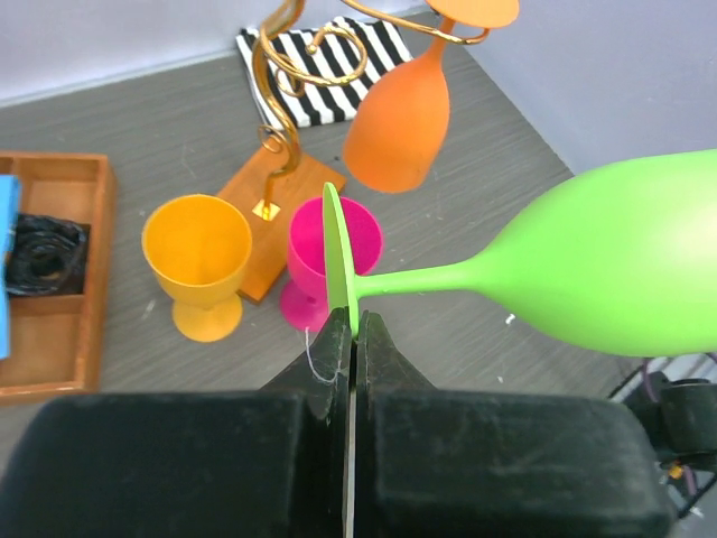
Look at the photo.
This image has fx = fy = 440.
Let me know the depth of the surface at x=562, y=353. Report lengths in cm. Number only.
57.6

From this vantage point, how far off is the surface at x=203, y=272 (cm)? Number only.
43.8

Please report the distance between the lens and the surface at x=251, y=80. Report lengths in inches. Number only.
25.2

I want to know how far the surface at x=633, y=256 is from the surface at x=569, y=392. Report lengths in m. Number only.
0.484

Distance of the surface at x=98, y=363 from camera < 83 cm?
Yes.

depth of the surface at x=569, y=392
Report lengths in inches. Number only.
21.8

